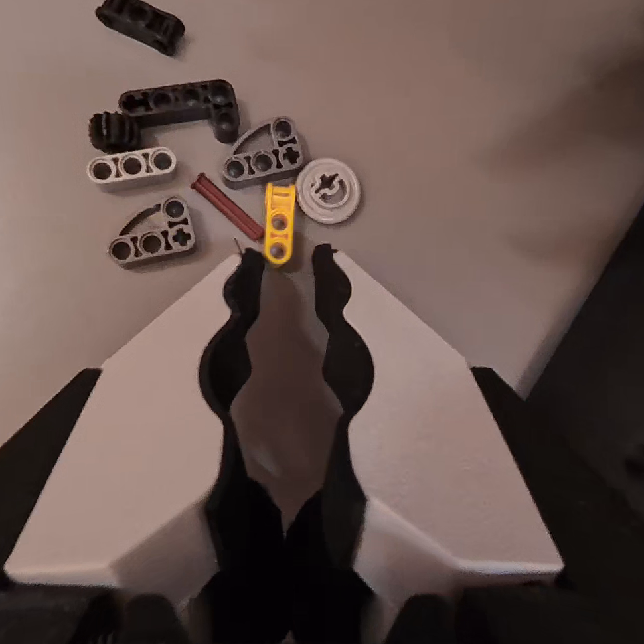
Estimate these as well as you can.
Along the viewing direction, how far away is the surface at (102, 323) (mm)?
143
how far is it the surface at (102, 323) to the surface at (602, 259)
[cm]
15.4
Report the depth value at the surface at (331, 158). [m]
0.159
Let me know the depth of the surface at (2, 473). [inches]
2.9
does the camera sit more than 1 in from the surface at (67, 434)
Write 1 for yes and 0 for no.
1
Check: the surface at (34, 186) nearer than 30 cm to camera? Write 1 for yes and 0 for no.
1
